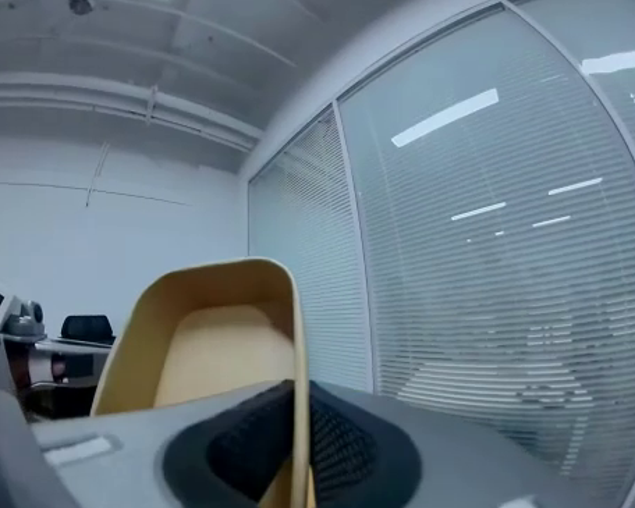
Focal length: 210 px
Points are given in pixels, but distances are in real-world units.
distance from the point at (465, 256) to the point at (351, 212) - 561 mm
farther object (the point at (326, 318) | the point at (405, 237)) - the point at (326, 318)
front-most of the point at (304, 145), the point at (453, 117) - the point at (453, 117)
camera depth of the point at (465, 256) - 666 mm
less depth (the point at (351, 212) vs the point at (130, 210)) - the point at (351, 212)
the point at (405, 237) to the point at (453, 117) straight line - 544 mm
